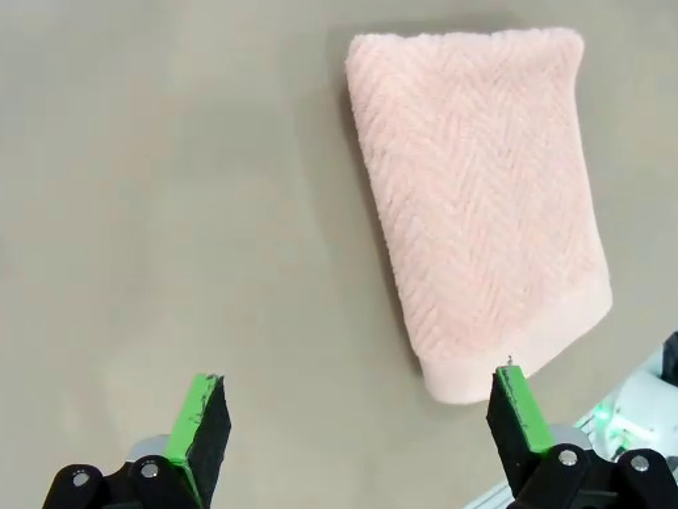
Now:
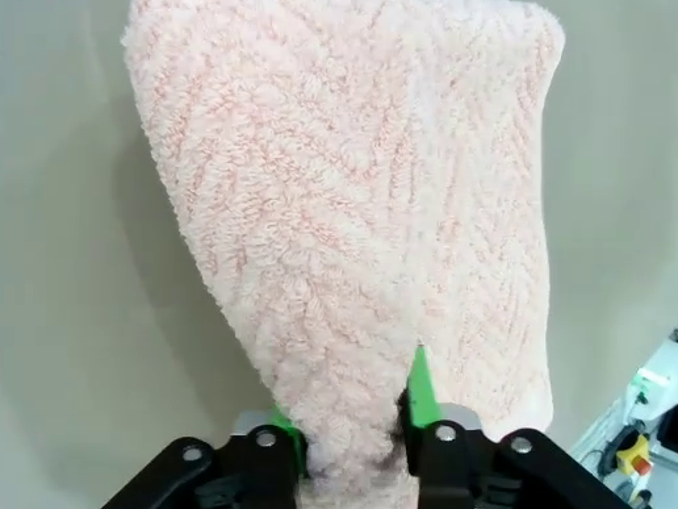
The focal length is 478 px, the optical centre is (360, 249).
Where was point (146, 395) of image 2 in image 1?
out of view
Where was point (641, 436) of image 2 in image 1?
hidden
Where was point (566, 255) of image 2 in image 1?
[265, 362]
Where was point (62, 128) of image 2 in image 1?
out of view
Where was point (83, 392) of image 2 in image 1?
out of view
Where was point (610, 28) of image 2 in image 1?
[318, 59]
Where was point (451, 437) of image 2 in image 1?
on the gripper
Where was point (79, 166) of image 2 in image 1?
out of view
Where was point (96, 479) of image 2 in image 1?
out of view
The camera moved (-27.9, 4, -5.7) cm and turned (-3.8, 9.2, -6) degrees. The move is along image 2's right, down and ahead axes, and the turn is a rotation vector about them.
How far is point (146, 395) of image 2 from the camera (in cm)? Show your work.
Match in image 1: out of view, so can't triangulate
Depth ≈ 17.9 cm
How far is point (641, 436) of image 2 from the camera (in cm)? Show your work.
Match in image 1: hidden, so can't triangulate
Depth ≈ 93.2 cm
